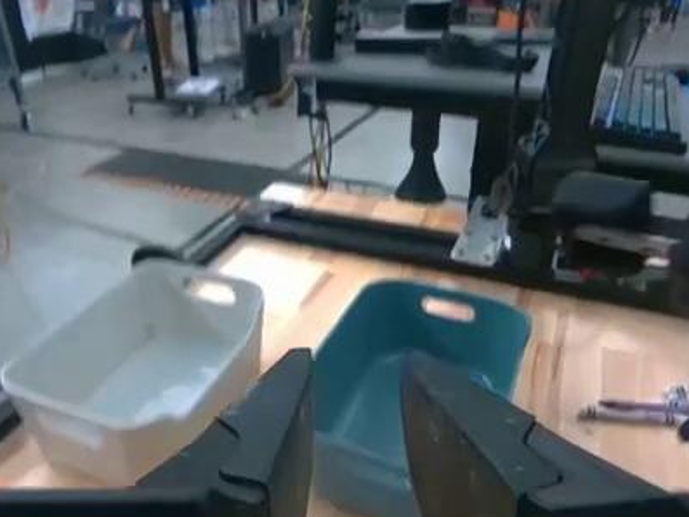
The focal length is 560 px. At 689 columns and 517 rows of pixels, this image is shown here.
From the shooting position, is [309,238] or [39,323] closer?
[309,238]

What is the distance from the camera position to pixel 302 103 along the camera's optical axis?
1.094 metres

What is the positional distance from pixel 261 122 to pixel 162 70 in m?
1.044

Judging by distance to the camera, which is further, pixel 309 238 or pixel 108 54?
pixel 108 54

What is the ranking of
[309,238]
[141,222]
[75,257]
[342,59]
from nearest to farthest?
[309,238] < [342,59] < [75,257] < [141,222]

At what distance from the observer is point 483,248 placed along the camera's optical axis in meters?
0.693

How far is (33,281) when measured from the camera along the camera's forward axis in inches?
87.34

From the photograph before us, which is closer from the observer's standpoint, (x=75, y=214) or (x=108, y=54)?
(x=75, y=214)

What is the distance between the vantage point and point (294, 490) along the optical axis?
0.239 feet

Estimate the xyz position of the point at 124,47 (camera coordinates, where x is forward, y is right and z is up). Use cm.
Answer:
(553.7, -221.1, 211.2)

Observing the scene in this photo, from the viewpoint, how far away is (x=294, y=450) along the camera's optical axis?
2.80 inches

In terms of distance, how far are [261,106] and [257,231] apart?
3878mm

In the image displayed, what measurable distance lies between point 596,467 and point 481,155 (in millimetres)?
951

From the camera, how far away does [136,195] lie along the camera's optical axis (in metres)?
2.970

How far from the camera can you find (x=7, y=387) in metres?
0.378

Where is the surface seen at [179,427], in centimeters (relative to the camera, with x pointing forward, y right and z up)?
(38.6, -11.6, -12.0)

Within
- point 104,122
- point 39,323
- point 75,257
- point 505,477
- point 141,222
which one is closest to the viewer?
point 505,477

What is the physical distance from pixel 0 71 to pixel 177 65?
1380 millimetres

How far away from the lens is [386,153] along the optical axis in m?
3.528

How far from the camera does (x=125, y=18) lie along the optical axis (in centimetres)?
544.5

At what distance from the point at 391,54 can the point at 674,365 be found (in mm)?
781

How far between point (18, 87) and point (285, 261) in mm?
4242

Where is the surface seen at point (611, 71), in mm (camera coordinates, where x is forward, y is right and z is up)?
(1216, 555, 388)
